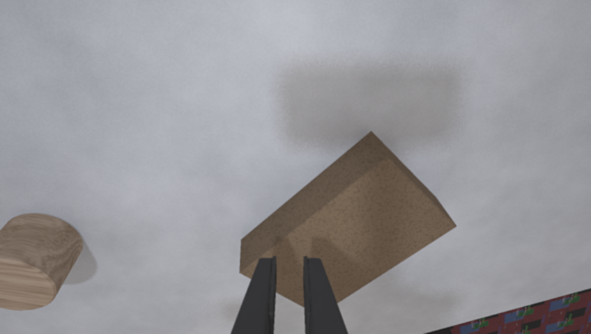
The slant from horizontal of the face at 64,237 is 90 degrees.
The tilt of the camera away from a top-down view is 34 degrees.
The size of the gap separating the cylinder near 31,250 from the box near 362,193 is 9.1 cm.
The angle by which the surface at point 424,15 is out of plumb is 90 degrees.
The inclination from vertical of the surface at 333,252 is 90 degrees.
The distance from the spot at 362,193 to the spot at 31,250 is 16.4 cm.
